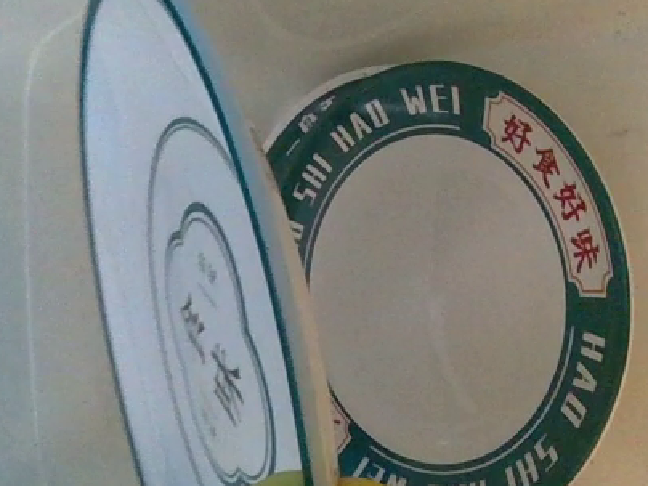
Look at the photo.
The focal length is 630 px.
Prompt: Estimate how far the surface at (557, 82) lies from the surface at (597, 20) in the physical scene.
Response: 2.4 centimetres

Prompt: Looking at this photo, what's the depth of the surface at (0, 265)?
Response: 25.3 centimetres

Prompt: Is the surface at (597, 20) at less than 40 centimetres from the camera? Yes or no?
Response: yes

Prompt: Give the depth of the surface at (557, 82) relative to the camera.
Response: 23.5 centimetres

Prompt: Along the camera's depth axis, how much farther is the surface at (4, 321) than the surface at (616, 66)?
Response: 3.4 centimetres

